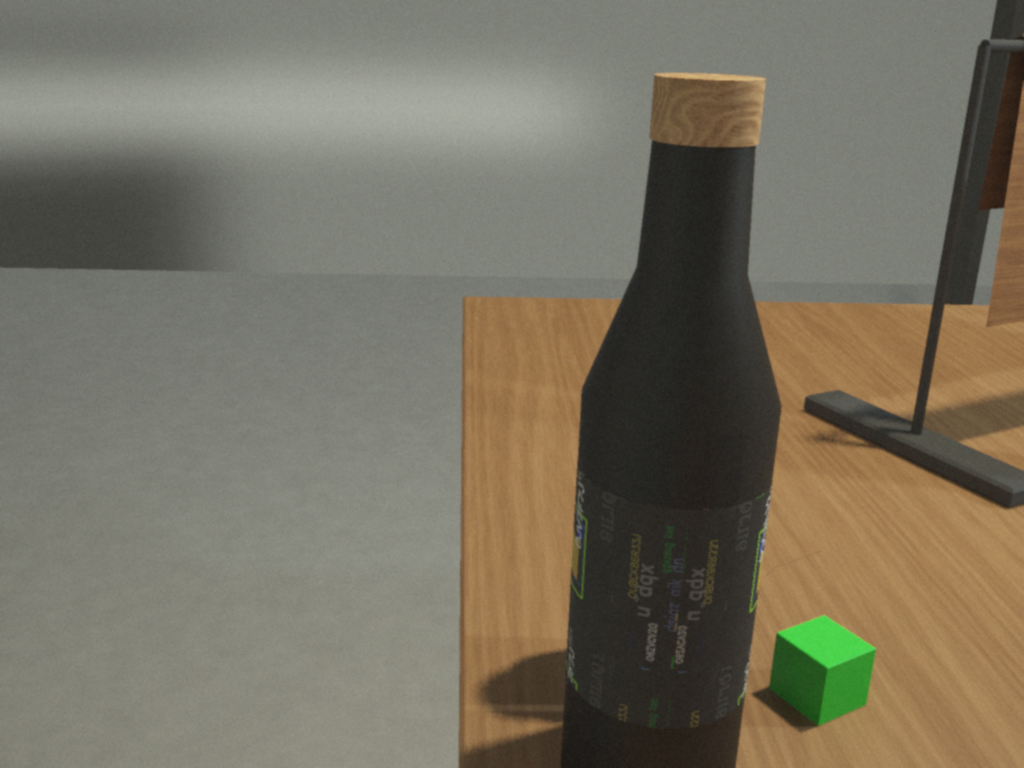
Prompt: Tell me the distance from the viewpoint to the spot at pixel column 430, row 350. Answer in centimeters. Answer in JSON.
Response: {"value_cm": 373.8}

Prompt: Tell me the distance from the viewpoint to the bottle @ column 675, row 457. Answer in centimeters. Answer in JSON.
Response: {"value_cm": 28.4}

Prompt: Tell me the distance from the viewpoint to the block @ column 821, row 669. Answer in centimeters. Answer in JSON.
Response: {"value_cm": 37.4}

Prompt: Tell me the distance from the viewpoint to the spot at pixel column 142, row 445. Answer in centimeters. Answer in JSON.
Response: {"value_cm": 286.1}

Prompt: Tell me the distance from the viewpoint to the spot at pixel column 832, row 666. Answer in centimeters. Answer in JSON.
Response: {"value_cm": 37.2}

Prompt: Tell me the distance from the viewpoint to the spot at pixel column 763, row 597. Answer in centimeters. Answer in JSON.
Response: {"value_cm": 46.4}

